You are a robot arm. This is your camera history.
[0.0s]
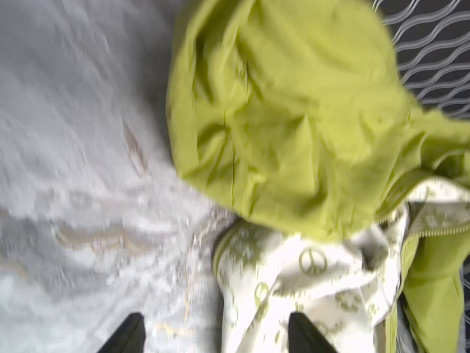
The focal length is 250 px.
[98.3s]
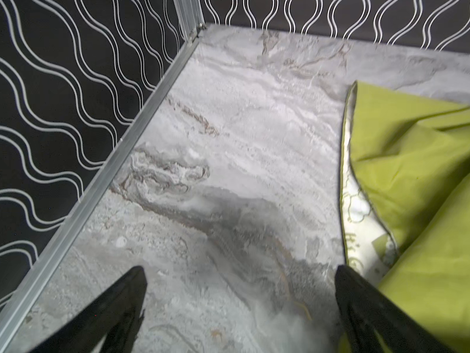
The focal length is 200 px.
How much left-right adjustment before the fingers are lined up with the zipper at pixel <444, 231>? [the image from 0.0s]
Right 0.314 m.
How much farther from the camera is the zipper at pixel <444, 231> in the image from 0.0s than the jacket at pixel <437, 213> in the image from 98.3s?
0.159 m.
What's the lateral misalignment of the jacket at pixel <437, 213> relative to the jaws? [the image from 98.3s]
Right 0.180 m.
